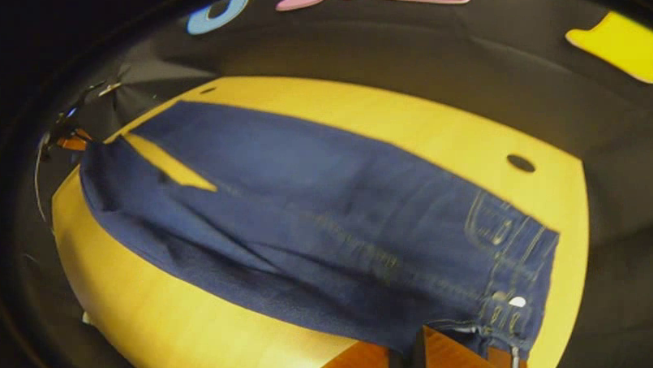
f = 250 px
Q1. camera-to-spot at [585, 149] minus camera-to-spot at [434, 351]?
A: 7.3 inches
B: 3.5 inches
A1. A: 7.3 inches

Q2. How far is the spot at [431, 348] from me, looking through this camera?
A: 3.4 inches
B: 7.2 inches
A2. A: 3.4 inches

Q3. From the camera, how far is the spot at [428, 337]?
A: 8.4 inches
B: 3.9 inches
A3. B: 3.9 inches

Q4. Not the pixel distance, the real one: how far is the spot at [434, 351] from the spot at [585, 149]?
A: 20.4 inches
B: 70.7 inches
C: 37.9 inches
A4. A: 20.4 inches

